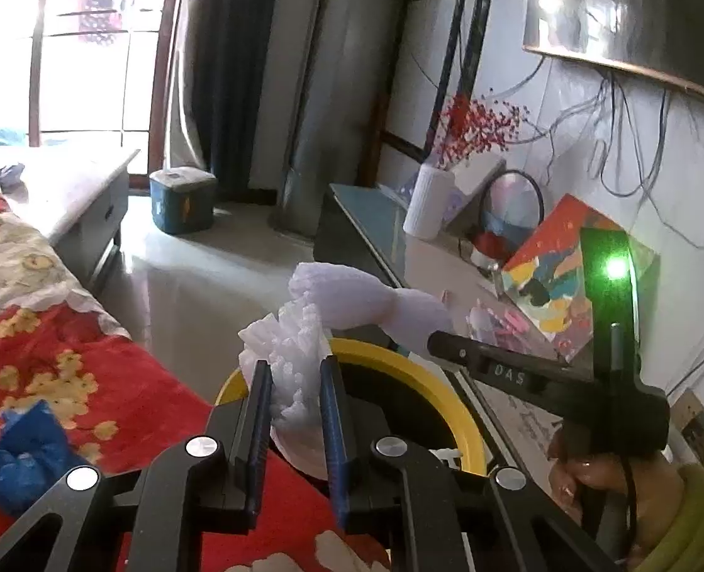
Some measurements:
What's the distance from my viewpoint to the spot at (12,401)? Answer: 190 millimeters
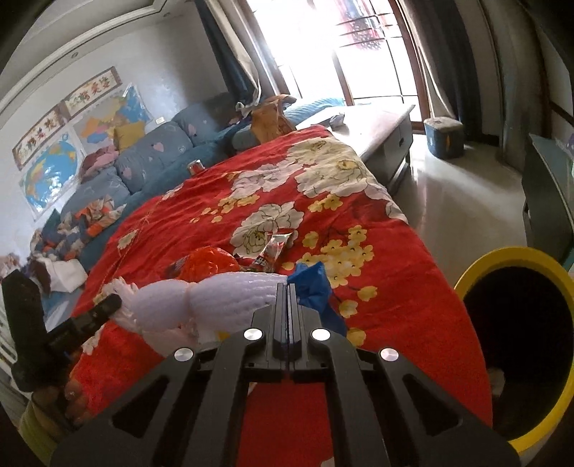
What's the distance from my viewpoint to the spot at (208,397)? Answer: 47 millimeters
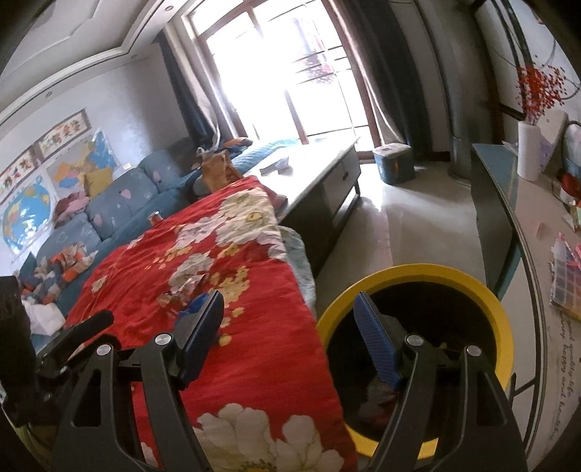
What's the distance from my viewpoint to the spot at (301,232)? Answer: 896 millimeters
